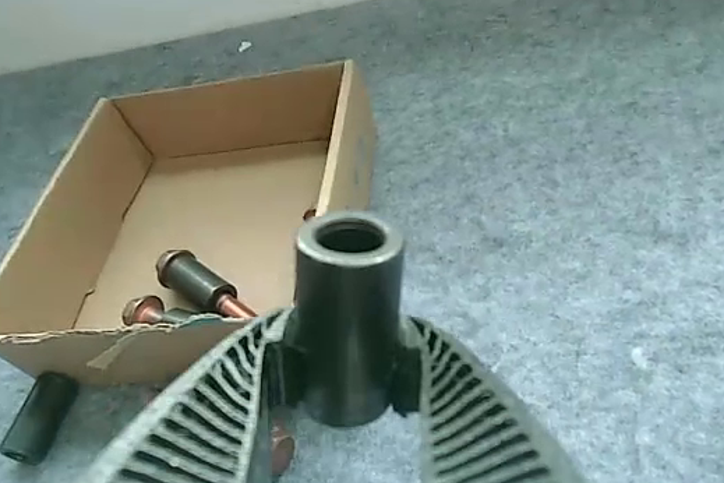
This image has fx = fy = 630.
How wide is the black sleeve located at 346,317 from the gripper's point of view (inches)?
0.7in.
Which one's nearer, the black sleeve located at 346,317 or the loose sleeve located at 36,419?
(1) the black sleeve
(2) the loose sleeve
(1)
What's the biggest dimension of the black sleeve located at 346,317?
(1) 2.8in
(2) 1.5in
(2)
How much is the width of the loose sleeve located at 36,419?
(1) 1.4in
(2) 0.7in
(2)
